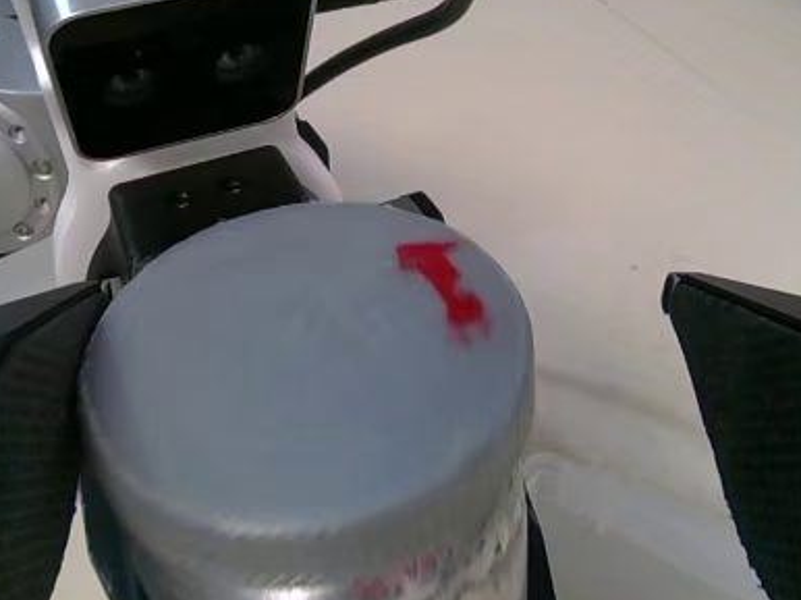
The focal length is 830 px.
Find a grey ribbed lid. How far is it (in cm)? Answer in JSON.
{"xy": [289, 395], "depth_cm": 8.5}
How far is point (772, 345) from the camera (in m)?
0.08
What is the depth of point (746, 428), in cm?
8.5
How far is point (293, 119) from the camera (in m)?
0.17
